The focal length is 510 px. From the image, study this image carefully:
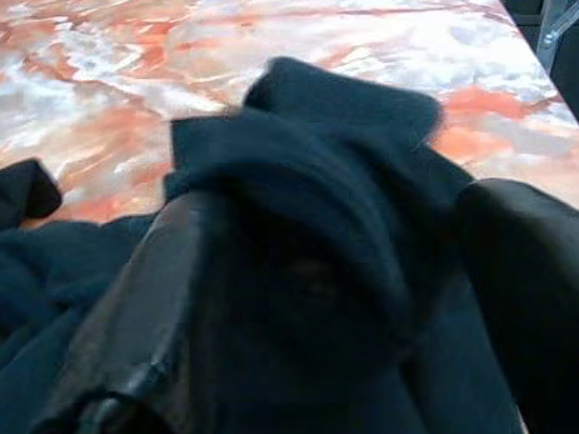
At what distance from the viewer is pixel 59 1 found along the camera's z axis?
631 mm

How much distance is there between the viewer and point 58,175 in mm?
305

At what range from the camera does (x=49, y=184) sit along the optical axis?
28.9 centimetres

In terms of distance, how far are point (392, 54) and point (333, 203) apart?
0.381 m

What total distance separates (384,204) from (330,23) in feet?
1.480

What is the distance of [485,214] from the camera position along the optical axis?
85 millimetres

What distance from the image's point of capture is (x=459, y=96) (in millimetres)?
364

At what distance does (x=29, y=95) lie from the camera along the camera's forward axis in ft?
1.339

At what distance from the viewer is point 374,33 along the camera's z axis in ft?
1.562

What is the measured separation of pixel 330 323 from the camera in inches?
3.93

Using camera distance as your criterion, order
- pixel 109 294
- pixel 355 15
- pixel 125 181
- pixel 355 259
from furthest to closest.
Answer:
pixel 355 15
pixel 125 181
pixel 355 259
pixel 109 294

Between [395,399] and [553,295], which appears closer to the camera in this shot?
[553,295]

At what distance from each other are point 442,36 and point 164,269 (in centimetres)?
45.4

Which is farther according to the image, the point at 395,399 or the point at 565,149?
the point at 565,149

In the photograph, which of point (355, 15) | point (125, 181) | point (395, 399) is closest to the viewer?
point (395, 399)

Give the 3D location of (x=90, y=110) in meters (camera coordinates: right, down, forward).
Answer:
(-0.151, -0.081, 0.379)

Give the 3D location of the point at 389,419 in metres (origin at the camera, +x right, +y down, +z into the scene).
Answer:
(0.025, 0.051, 0.128)

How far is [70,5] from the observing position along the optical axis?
2.005 ft

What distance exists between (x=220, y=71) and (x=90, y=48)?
0.156m

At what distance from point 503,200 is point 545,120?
289 mm

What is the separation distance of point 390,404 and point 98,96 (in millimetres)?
351

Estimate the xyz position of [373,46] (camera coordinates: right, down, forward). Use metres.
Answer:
(0.074, -0.150, 0.448)

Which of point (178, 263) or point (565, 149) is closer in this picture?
point (178, 263)
